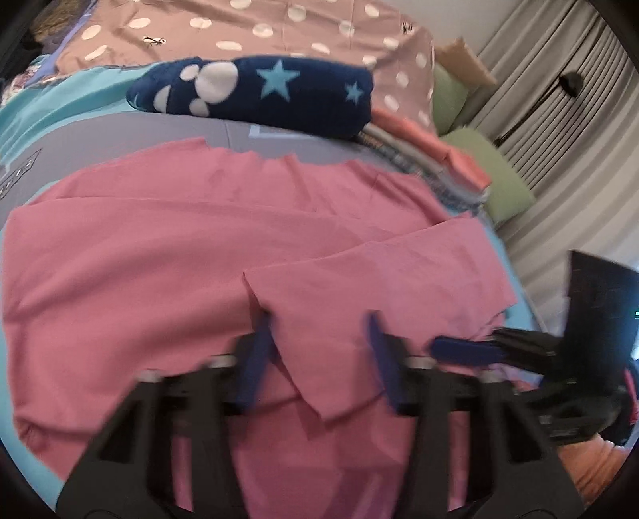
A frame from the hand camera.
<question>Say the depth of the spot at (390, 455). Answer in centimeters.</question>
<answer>Somewhere near 9.5 centimeters.</answer>
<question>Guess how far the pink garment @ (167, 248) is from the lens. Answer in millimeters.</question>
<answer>About 112 millimeters.</answer>
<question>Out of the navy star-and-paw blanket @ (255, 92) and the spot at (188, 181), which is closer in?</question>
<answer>The spot at (188, 181) is closer to the camera.</answer>
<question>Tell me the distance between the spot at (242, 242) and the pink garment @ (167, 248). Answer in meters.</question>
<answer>Close to 0.043 meters.</answer>
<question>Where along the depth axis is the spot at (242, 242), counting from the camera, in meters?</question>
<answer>It's roughly 0.135 meters from the lens.</answer>
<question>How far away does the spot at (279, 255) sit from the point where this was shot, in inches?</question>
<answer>Its depth is about 5.5 inches.</answer>
